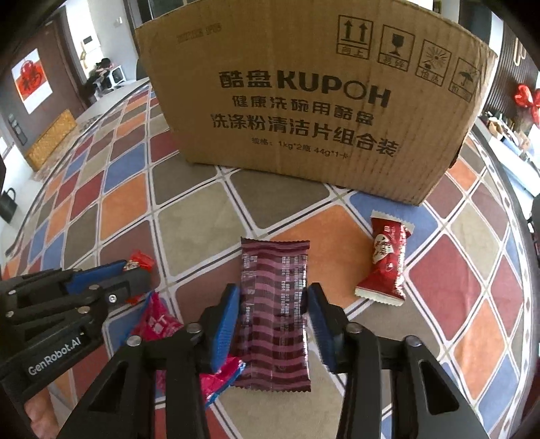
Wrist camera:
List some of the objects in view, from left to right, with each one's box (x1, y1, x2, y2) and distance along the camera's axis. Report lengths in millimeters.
1. red candy packet: [130, 292, 183, 341]; 106 mm
2. purple striped snack packet: [231, 238, 310, 391]; 108 mm

